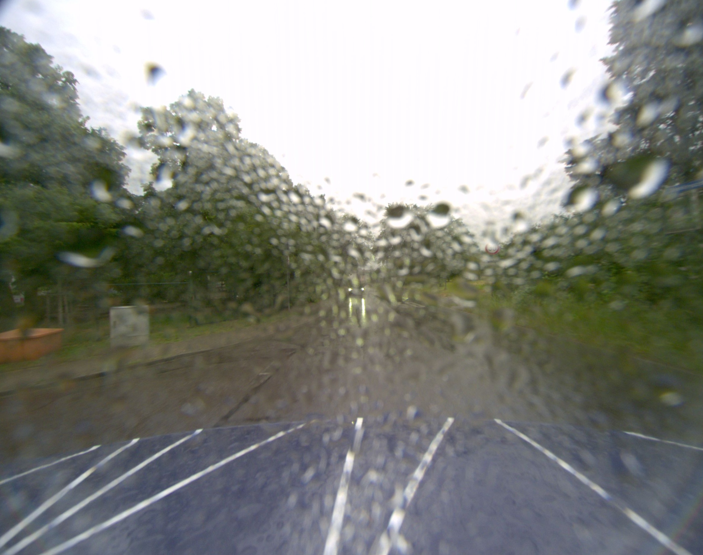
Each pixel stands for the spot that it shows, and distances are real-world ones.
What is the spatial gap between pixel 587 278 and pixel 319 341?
8.07m

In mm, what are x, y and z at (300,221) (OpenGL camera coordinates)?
(-3234, 3559, -17347)

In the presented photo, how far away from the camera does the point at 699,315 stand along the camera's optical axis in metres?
4.67

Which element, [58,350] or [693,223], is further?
[58,350]

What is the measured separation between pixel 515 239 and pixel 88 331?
727 inches

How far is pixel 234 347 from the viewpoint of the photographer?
777cm

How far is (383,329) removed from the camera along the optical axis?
867cm

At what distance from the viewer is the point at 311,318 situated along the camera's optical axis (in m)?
11.7

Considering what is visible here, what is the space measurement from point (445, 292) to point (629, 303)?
605 inches

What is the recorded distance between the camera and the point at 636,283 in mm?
5118

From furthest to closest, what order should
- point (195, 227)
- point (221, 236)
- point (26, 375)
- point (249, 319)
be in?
point (195, 227), point (221, 236), point (249, 319), point (26, 375)

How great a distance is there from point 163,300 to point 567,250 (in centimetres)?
3063

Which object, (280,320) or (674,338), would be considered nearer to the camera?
(674,338)

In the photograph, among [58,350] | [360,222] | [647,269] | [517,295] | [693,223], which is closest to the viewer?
[693,223]

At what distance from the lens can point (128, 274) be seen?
17431mm

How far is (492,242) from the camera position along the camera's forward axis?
13.6 meters

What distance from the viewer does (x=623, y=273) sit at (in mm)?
7392

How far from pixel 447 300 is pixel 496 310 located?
8.18 m

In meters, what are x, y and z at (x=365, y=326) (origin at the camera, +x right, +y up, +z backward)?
(0.51, -1.70, -9.19)

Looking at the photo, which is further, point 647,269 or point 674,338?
point 647,269

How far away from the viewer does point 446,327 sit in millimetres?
8582

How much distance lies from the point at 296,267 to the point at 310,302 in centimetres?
541

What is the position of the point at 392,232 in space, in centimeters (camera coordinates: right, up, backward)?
(610, 657, -3894)
